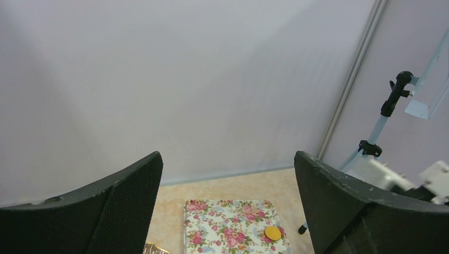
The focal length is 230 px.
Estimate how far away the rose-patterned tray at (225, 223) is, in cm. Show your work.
True size ≈ 29.3 cm
Edges: (184, 226), (281, 226)
Apparent size = 281 - 184 = 97 px
Depth = focal length · true size / apparent size = 230 · 29.3 / 97 = 69.5 cm
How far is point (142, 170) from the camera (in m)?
0.114
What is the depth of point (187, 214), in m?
0.689
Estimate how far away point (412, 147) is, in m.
0.742
